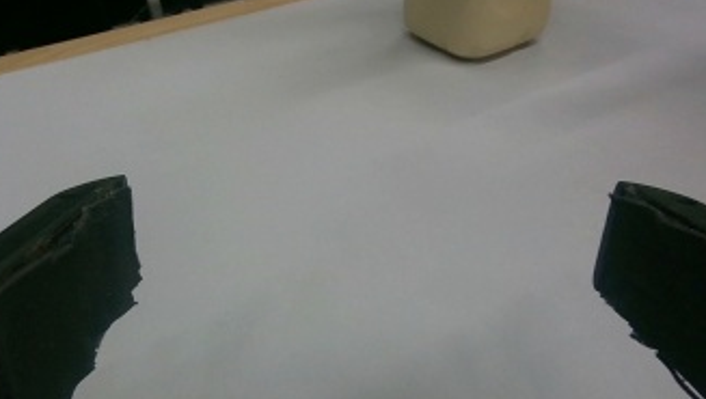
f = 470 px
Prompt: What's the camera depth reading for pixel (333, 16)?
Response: 0.394 m

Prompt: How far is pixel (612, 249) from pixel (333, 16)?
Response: 0.351 m

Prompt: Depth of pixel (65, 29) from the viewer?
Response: 1.474 m

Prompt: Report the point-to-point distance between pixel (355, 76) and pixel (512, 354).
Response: 0.208 m

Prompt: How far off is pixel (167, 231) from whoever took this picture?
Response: 0.211 m

